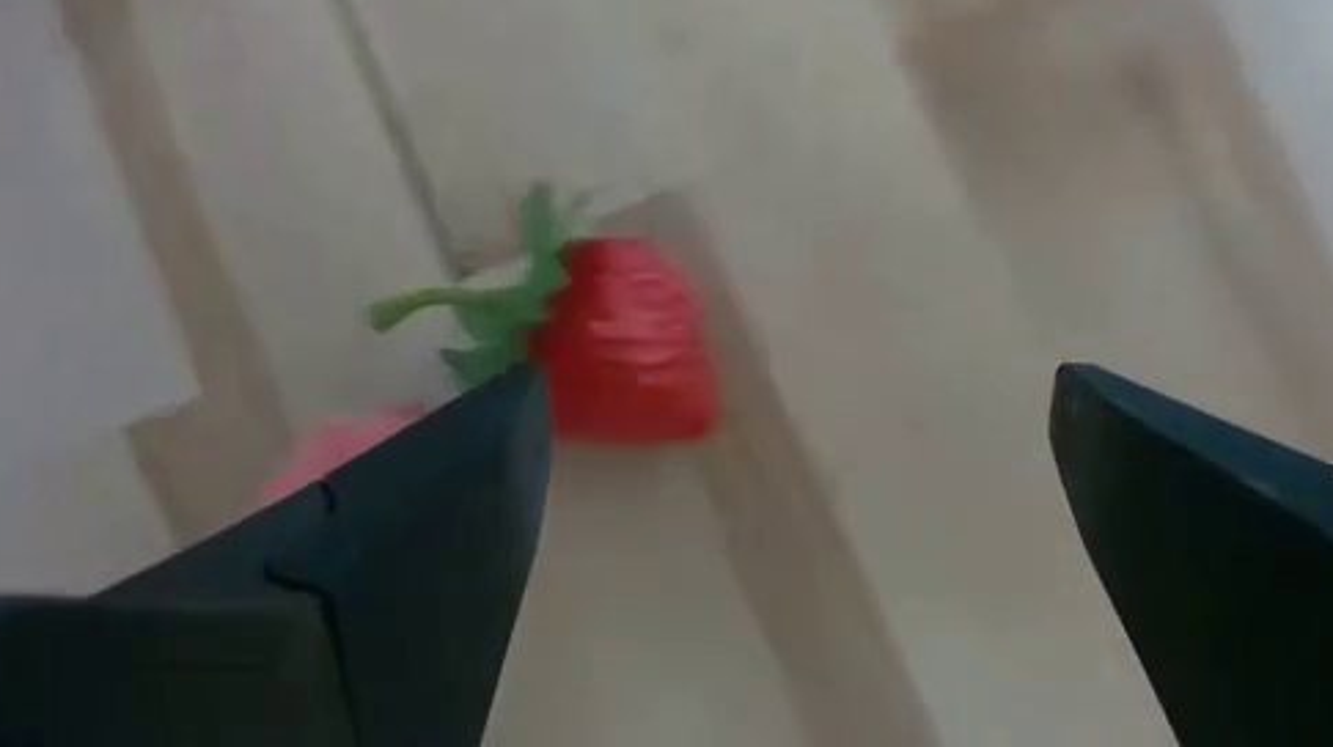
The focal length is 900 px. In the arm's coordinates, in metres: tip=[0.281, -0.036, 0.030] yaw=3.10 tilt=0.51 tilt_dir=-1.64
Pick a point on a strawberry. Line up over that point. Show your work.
Strawberry: pixel (597, 319)
Going straight down, the gripper lands at: (804, 400)
Offset right in the image: about -0.033 m
Offset up in the image: about 0.012 m
Image right, in the arm's axes = (cos(yaw), sin(yaw)) = (cos(3.10), sin(3.10)) = (-0.999, 0.042)
Image up, in the arm's axes = (-sin(yaw), cos(yaw)) = (-0.042, -0.999)
Move = offset right * image right + offset up * image up = -0.033 * (-0.999, 0.042) + 0.012 * (-0.042, -0.999) = (0.032, -0.013) m
Target = tip + move = (0.281, -0.036) + (0.032, -0.013) = (0.313, -0.049) m
Distance to move = sqrt(0.032^2 + (-0.013)^2) = 0.035 m
Already lined up (within 0.02 m)? 0.035 >= 0.02, so no
